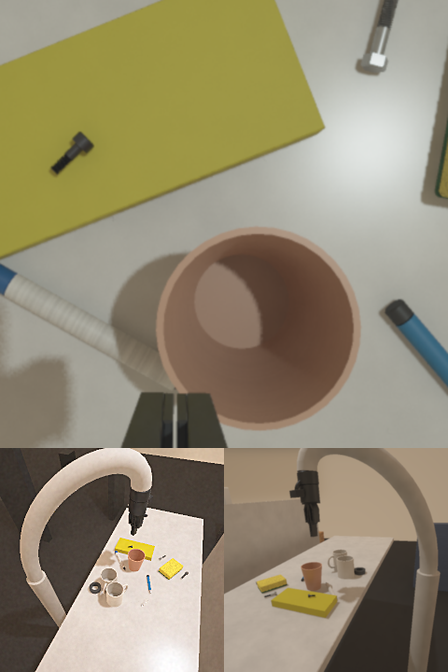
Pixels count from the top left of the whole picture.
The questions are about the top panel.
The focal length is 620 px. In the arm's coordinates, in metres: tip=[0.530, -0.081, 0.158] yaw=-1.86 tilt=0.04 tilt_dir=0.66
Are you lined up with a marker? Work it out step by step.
Marker: pixel (77, 322)
Going straight down, the gripper lands at: (187, 318)
Offset right in the image ≈ -0.061 m
Offset up in the image ≈ -0.007 m
Image right, in the arm's axes = (cos(yaw), sin(yaw)) = (cos(-1.86), sin(-1.86)) = (-0.285, -0.958)
Image up, in the arm's axes = (-sin(yaw), cos(yaw)) = (0.958, -0.285)
Move = offset right × image right + offset up × image up = -0.061 × (-0.285, -0.958) + (-0.007) × (0.958, -0.285) = (0.011, 0.060) m
New position = tip + move = (0.530, -0.081) + (0.011, 0.060) = (0.541, -0.021) m
Distance to move = √(0.011² + 0.060²) = 0.061 m
Lined up (within 0.02 m)? 0.061 ≥ 0.02, so no
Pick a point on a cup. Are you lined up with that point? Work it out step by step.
Cup: pixel (260, 327)
Going straight down, the gripper lands at: (187, 318)
Offset right in the image ≈ 0.041 m
Offset up in the image ≈ -0.009 m
Image right, in the arm's axes = (cos(yaw), sin(yaw)) = (cos(-1.86), sin(-1.86)) = (-0.285, -0.958)
Image up, in the arm's axes = (-sin(yaw), cos(yaw)) = (0.958, -0.285)
Move = offset right × image right + offset up × image up = 0.041 × (-0.285, -0.958) + (-0.009) × (0.958, -0.285) = (-0.020, -0.037) m
New position = tip + move = (0.530, -0.081) + (-0.020, -0.037) = (0.510, -0.118) m
Distance to move = √((-0.020)² + (-0.037)²) = 0.042 m
Lined up (within 0.02 m)? 0.042 ≥ 0.02, so no
